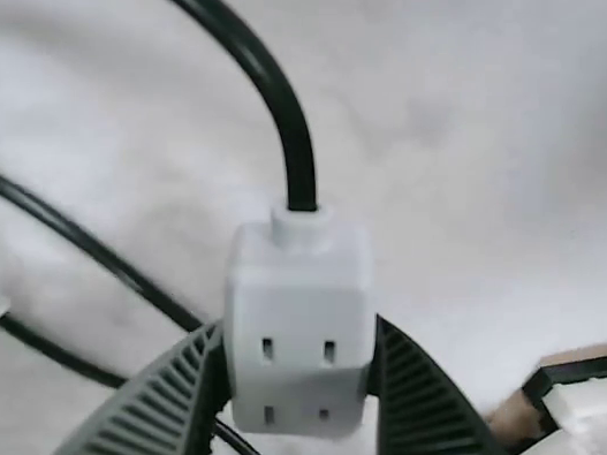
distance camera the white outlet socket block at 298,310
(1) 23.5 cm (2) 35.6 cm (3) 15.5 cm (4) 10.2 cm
4
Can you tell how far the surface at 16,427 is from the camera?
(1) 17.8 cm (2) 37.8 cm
1
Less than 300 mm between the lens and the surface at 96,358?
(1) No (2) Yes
2
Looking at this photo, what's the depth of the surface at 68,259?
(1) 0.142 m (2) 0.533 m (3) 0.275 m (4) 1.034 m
1
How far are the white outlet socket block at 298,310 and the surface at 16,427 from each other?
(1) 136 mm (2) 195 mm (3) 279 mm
1
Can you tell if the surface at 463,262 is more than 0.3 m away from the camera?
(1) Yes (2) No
2
